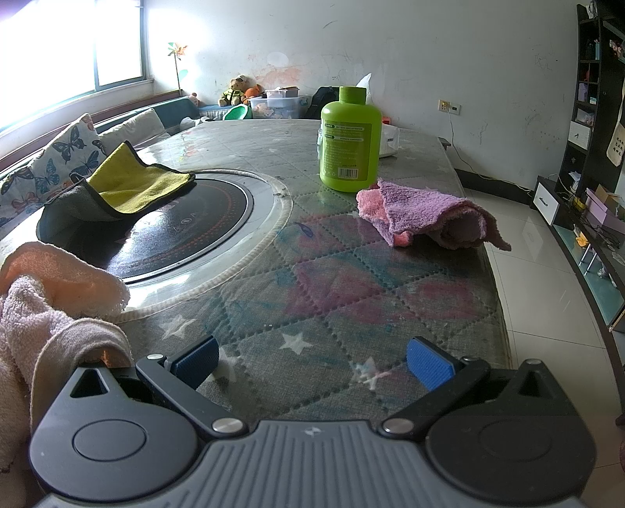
The camera is separated from the spot at (x=137, y=81) by 2.2 meters.
The nearer to the camera, of the spot at (x=524, y=173) and the spot at (x=125, y=138), is the spot at (x=125, y=138).
Relative to the camera, the spot at (x=188, y=59) sits at a depth of 2.1 meters.
As the crow flies, the spot at (x=312, y=98) to the spot at (x=524, y=173) is 1.8 meters.
The spot at (x=188, y=59) lies at a distance from the spot at (x=111, y=261) of about 3.0 meters.
